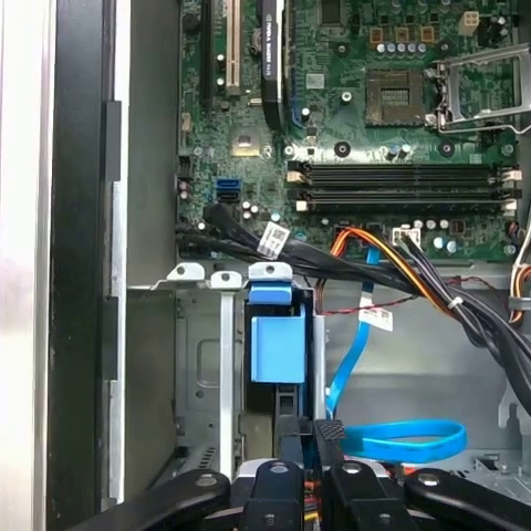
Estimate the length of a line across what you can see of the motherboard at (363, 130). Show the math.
Real size ≈ 24.0 cm
Opposite edges: (179, 130), (513, 130)
Apparent size = 513 − 179 = 334 px
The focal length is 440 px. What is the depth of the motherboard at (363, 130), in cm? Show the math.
Distance = focal length × real size / apparent size = 440 × 24.0 / 334 = 31.6 cm
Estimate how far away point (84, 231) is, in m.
0.163
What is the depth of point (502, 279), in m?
0.316
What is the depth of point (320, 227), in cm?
31.4
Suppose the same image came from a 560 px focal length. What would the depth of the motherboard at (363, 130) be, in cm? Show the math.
Distance = focal length × real size / apparent size = 560 × 24.0 / 334 = 40.2 cm
